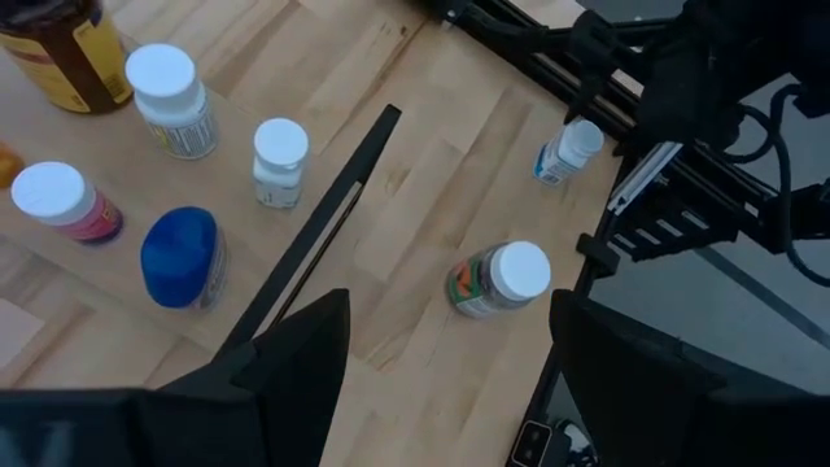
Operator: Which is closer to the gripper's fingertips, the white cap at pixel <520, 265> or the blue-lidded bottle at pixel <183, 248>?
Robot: The blue-lidded bottle.
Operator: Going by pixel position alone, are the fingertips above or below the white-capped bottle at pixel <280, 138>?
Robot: Below.
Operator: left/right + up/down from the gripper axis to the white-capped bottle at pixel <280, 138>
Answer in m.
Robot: 0.114 m to the left, 0.018 m up.
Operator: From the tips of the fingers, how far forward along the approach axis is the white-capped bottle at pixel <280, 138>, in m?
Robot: Around 0.224 m.
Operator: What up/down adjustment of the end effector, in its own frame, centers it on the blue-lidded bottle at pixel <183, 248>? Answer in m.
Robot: 0.042 m down.
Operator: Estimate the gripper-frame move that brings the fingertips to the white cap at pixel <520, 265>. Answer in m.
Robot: 0.078 m to the right, 0.091 m down, 0.236 m forward.
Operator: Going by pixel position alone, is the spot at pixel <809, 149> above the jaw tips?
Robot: Yes.
